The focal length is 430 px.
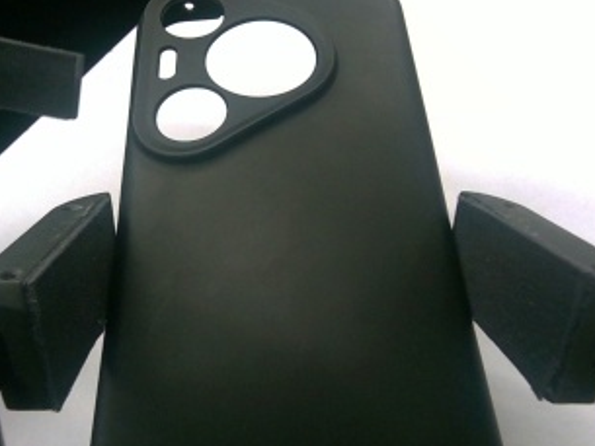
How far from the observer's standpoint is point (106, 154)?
0.974 ft

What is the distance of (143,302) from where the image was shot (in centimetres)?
7.8

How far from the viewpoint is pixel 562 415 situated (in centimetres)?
11.6

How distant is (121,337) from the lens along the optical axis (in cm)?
7.6

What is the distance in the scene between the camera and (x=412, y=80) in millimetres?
102

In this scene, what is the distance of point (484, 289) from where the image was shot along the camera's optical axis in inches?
3.32

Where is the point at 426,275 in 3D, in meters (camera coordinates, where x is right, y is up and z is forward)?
(0.024, -0.010, 0.083)

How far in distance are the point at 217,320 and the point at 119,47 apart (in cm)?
44.3

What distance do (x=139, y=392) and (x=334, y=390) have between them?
0.03m

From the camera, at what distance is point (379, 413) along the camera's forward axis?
72mm

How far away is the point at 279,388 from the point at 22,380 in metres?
0.04

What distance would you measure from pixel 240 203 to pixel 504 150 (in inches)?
5.26

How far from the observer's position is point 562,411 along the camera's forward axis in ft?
0.38

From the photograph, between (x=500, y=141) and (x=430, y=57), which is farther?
(x=430, y=57)

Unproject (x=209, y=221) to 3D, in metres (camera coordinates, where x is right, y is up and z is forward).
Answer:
(-0.017, 0.000, 0.082)

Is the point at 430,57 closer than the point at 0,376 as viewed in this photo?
No

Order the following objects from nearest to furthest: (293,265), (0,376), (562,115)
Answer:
(0,376), (293,265), (562,115)

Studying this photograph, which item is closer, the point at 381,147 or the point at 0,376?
the point at 0,376

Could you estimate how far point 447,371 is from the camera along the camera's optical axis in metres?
0.08

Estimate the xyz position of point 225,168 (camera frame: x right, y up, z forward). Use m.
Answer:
(-0.015, 0.011, 0.087)

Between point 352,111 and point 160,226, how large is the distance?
0.159 ft

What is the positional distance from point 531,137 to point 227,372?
15.9cm

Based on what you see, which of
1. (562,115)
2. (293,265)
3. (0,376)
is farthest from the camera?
(562,115)
